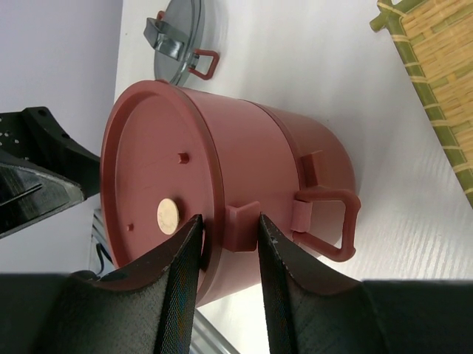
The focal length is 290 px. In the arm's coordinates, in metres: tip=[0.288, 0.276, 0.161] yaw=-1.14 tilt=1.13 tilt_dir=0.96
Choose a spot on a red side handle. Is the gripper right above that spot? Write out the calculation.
Red side handle: at (318, 193)
Where the gripper would land: (356, 205)
Gap right in the image ≈ 0.024 m (measured in the arm's xy plane; from this camera angle, the point appears left of the landing spot)
Gap up in the image ≈ 0.013 m
Image right, in the arm's axes = (cos(yaw), sin(yaw)) = (cos(-1.14), sin(-1.14)) = (0.418, -0.909)
Image up, in the arm's axes = (-sin(yaw), cos(yaw)) = (0.909, 0.418)
Move = gap right · image right + gap up · image up = 0.024 · (0.418, -0.909) + 0.013 · (0.909, 0.418) = (0.022, -0.016) m
Target = tip + move = (0.288, 0.276) + (0.022, -0.016) = (0.310, 0.260) m
Distance to move = √(0.022² + (-0.016)²) = 0.027 m
Lined up (within 0.02 m)? 0.027 ≥ 0.02, so no
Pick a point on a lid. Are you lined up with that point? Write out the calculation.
Lid: at (173, 33)
Where the gripper would land: (356, 205)
Gap right in the image ≈ -0.244 m
Gap up in the image ≈ 0.233 m
Image right, in the arm's axes = (cos(yaw), sin(yaw)) = (cos(-1.14), sin(-1.14)) = (0.418, -0.909)
Image up, in the arm's axes = (-sin(yaw), cos(yaw)) = (0.909, 0.418)
Move = gap right · image right + gap up · image up = -0.244 · (0.418, -0.909) + 0.233 · (0.909, 0.418) = (0.110, 0.319) m
Target = tip + move = (0.288, 0.276) + (0.110, 0.319) = (0.398, 0.595) m
Distance to move = √(0.110² + 0.319²) = 0.337 m
Lined up (within 0.02 m)? 0.337 ≥ 0.02, so no
